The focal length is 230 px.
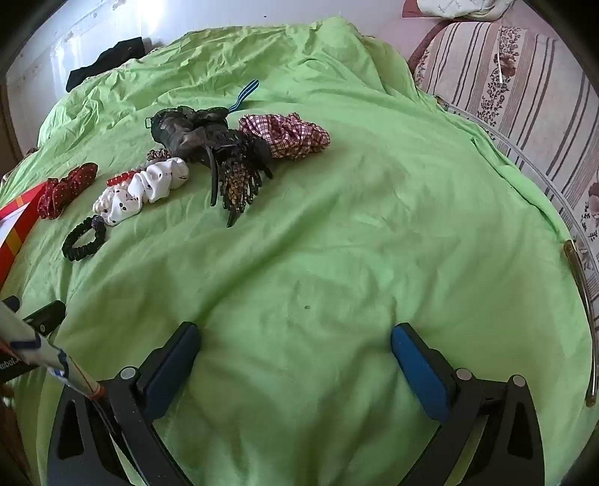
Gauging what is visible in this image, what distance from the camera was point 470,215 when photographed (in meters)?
0.151

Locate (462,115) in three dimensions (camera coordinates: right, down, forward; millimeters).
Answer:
(316, -271, 284)

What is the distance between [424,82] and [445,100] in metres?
0.086

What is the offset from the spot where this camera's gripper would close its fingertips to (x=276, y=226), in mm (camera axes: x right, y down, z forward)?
(-13, -56, 8)

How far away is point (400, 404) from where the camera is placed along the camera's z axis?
0.234 ft

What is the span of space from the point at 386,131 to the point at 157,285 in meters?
0.296

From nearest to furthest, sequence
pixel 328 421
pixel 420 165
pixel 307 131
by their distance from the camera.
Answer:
1. pixel 328 421
2. pixel 307 131
3. pixel 420 165

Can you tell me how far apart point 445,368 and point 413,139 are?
0.269m

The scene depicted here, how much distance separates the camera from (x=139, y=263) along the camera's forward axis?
10.5 cm

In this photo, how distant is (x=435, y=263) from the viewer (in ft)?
0.407

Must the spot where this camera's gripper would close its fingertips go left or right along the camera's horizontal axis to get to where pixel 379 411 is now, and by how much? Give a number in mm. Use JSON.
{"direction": "right", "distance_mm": 31}

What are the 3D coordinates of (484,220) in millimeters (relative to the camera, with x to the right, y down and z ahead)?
(164, -33, 148)

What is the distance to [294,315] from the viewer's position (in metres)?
0.104

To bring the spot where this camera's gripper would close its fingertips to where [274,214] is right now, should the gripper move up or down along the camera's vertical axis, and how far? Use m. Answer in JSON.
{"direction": "up", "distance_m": 0.065}

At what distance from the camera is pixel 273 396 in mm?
76

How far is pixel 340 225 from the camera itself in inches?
5.57

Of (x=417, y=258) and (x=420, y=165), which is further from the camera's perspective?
(x=420, y=165)

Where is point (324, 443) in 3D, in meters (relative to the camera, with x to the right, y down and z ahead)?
(0.010, 0.065, 0.061)

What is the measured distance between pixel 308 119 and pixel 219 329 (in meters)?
0.286

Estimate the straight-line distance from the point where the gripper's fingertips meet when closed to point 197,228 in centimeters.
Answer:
8.9

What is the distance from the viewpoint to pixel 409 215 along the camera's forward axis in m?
0.150

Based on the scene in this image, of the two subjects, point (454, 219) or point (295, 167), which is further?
point (295, 167)

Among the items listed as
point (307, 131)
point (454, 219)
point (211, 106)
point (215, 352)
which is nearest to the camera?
point (215, 352)

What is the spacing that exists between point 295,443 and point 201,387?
0.144 ft

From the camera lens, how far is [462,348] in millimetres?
84

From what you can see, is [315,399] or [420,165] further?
[420,165]

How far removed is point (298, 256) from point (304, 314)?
1.43 inches
